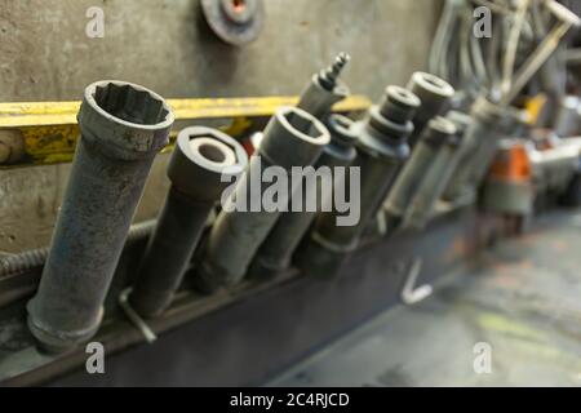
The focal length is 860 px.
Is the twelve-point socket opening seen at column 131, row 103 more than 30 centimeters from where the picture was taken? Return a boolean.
True
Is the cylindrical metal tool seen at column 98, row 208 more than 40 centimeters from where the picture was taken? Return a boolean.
True
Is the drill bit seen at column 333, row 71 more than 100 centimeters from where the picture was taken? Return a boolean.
False
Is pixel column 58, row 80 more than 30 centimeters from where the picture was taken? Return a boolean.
True
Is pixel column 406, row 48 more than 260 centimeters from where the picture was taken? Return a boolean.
False
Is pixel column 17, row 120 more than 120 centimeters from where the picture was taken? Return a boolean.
False
